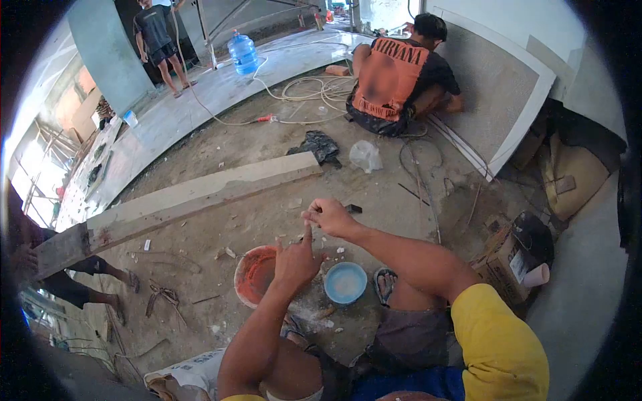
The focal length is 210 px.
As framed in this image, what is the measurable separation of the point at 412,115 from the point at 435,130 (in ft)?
1.172

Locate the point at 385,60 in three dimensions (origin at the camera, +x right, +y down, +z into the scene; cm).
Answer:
(28.8, -63.4, 73.6)

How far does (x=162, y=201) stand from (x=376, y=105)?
1.040m

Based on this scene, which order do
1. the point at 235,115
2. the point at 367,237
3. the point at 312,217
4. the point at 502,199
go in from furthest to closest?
the point at 235,115 > the point at 502,199 > the point at 312,217 > the point at 367,237

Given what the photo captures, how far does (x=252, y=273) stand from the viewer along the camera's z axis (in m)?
0.796

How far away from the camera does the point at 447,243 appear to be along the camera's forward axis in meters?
0.816

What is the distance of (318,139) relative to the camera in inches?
47.11

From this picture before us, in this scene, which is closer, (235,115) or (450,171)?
(450,171)

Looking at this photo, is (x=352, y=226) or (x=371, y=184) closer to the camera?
(x=352, y=226)

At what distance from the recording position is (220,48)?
8.234 feet

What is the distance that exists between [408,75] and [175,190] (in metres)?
1.096

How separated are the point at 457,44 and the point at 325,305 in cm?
141.8

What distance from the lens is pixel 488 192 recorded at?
35.56 inches

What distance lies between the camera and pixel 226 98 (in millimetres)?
1602

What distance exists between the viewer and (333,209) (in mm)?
419

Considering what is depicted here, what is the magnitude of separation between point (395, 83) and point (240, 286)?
1.083 metres

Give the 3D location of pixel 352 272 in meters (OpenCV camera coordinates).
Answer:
(0.123, 0.285, 0.782)

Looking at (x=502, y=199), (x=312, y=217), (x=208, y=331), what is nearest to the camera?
(x=312, y=217)

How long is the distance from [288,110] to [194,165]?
2.635ft

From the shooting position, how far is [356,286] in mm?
769

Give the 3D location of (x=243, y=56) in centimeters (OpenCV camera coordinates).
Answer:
(-81.5, -152.1, 164.6)

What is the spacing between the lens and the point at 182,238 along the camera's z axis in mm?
1004

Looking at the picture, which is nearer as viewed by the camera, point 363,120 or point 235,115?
point 363,120
